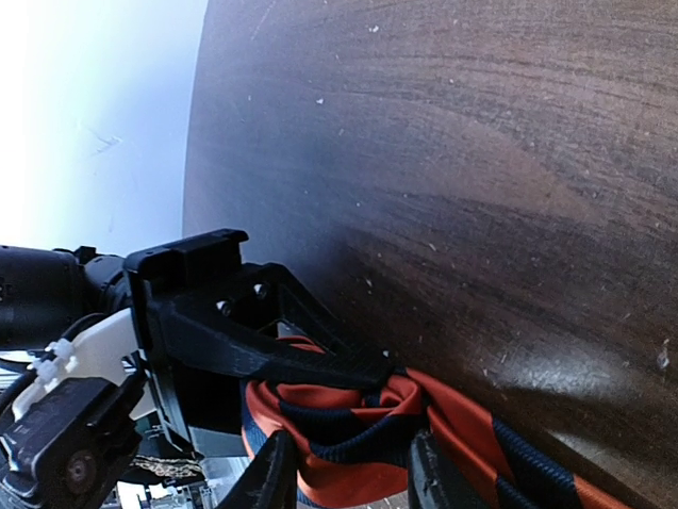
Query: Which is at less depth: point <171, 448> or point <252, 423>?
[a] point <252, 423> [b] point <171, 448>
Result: a
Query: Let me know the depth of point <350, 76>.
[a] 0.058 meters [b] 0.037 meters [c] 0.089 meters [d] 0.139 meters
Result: d
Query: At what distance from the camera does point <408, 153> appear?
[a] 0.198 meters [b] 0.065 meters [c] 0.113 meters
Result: c
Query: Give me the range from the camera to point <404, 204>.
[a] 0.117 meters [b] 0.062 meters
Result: a
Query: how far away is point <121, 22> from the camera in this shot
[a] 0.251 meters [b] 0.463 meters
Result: b
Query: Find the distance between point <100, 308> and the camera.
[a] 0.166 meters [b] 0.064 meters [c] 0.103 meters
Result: a
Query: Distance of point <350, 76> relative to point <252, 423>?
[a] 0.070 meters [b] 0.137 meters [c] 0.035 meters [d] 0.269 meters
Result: b
